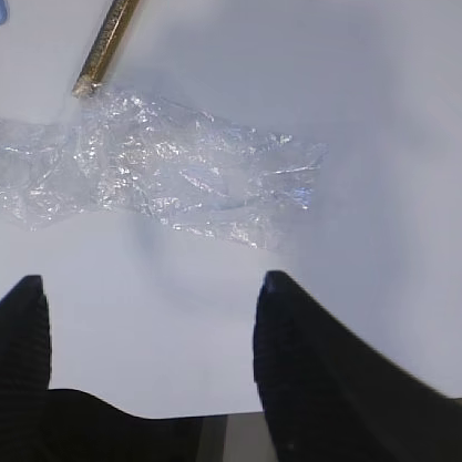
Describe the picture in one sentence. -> A crumpled piece of clear plastic and a brownish-gold stick lie on a white surface, with two dark gripper fingers in the foreground.
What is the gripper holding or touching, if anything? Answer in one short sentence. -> The gripper isn't holding anything.
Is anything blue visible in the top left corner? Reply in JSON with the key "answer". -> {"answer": "yes"}
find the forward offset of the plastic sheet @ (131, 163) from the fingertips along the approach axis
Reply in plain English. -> Looking down the gripper's axis, the fingertips are behind the plastic sheet @ (131, 163) by 22.9 cm.
